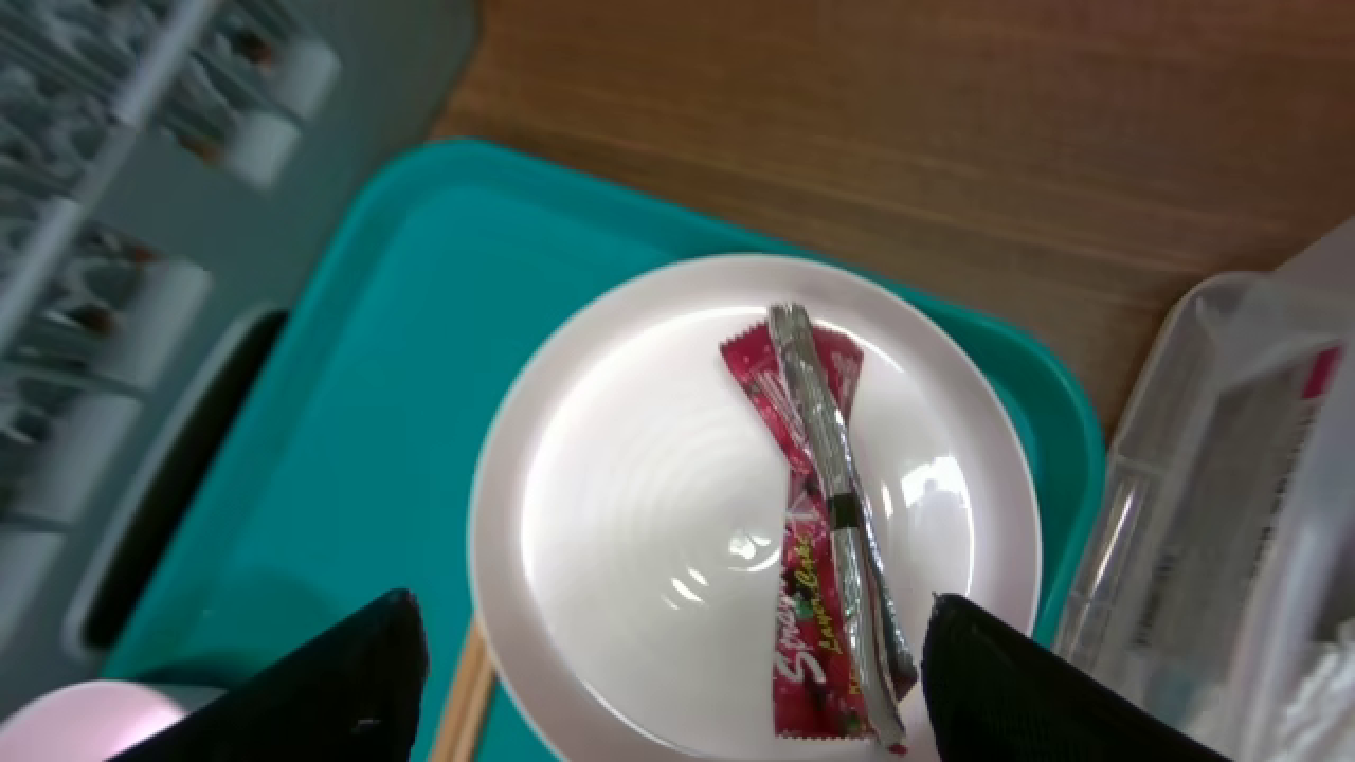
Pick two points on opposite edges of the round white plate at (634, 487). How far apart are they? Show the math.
True size ≈ 18.7 cm
Edges: (471, 508), (1038, 508)
Size in the image = 1038 - 471 = 567 px
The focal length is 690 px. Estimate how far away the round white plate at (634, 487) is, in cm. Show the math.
Depth = focal length * true size / size in the image = 690 * 18.7 / 567 = 22.8 cm
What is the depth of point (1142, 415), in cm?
21.9
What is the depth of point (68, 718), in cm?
23.4
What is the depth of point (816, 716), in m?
0.216
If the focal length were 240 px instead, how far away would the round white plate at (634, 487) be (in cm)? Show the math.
Depth = focal length * true size / size in the image = 240 * 18.7 / 567 = 7.9 cm
